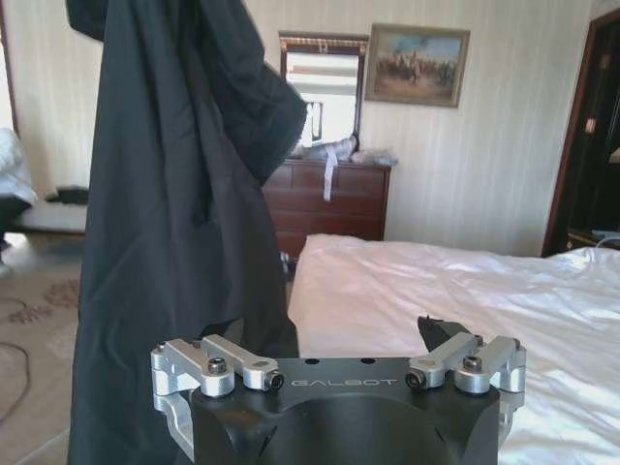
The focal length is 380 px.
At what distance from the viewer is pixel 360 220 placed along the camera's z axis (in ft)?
10.169

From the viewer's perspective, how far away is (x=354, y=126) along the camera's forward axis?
3348 millimetres

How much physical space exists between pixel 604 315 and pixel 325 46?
290.7cm

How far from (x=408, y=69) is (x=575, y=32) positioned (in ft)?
4.628

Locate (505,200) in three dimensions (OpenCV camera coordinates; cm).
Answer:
(178.7, -34.4, 351.4)

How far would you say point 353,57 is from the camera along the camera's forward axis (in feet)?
10.554

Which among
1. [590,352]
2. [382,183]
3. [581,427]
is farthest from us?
[382,183]

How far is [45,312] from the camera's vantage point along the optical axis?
2159 millimetres

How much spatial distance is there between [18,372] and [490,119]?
3.696 metres

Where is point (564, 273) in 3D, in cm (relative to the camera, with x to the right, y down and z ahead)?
(95.5, 13.8, 143.3)

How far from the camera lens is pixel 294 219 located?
310.0 cm

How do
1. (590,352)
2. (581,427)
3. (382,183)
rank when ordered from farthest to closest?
1. (382,183)
2. (590,352)
3. (581,427)

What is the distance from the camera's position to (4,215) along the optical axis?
267.0cm

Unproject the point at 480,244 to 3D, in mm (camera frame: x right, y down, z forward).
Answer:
(1602, 70, 3606)

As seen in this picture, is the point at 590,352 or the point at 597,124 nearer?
the point at 590,352

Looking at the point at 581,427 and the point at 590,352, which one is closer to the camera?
the point at 581,427

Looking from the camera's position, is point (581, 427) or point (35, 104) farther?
point (35, 104)

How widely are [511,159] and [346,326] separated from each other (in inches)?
127.36

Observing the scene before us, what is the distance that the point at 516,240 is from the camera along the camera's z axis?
141.61 inches

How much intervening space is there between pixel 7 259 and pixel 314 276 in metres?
3.001

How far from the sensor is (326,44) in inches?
125.66

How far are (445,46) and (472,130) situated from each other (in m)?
0.752

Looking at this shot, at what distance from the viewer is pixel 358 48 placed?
3.200m
